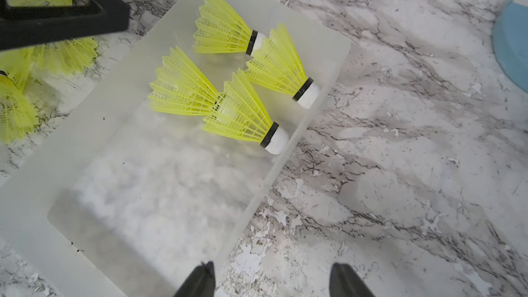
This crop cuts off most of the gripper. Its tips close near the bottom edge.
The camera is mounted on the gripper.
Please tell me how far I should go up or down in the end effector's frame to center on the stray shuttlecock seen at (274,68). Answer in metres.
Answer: 0.041 up
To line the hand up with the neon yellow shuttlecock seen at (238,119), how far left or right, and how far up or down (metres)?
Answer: 0.025 to the left / 0.008 up
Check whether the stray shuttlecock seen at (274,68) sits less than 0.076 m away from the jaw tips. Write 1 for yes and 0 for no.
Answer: 0
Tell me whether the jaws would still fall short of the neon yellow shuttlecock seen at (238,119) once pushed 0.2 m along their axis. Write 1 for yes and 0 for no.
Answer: 0
